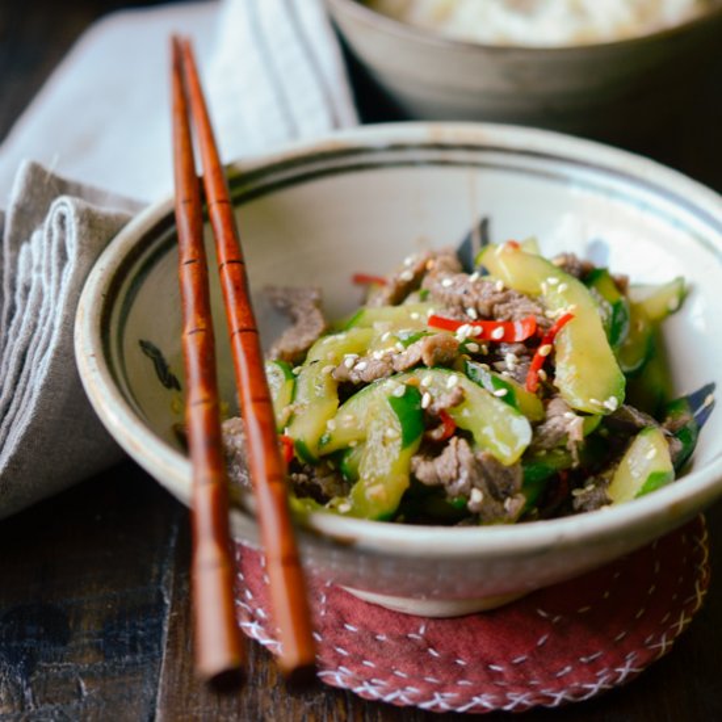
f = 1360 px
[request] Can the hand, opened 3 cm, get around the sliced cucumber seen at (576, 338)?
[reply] yes
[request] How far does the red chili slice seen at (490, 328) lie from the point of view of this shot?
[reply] It's roughly 37.7 cm from the lens.
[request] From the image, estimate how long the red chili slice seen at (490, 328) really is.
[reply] 3.0 cm end to end.
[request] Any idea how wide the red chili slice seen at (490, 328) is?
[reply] Probably around 0.5 cm.
